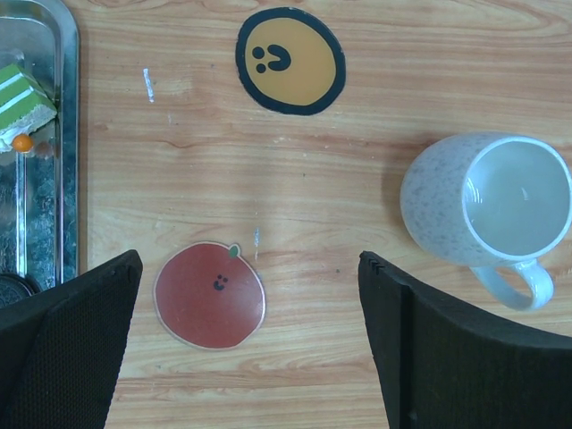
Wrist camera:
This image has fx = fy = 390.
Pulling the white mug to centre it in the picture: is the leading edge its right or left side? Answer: left
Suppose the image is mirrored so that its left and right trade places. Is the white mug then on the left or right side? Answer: left
